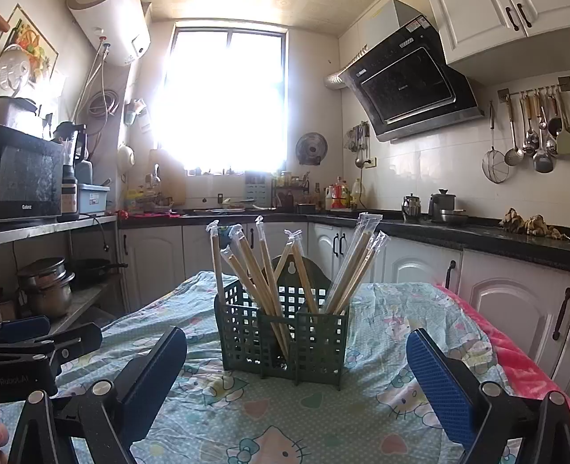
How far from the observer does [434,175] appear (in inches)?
55.58

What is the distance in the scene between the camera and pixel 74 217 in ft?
2.99

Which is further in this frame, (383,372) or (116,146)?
(116,146)

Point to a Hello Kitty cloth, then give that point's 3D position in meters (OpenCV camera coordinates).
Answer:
(281, 444), at (-0.006, 0.212, 0.213)

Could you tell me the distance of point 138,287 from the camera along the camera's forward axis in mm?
1544

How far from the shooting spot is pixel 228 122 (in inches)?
88.12

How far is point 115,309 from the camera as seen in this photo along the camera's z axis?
144.3cm

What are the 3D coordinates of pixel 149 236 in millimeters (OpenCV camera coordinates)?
(-837, 15, 1544)

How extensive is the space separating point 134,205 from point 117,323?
5.502ft

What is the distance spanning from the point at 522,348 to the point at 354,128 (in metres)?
2.15

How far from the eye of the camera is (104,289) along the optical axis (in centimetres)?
117.7

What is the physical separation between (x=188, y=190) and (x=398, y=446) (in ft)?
7.30

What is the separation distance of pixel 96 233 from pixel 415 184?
6.740ft

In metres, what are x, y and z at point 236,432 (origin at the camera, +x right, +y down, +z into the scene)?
(-0.055, 0.210, 0.229)

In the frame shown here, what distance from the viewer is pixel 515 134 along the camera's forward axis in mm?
853

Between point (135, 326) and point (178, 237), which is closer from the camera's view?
point (135, 326)

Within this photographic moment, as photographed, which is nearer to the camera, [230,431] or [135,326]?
[230,431]

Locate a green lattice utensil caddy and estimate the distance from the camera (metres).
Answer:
(283, 333), 0.328 metres

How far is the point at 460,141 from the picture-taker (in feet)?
3.93
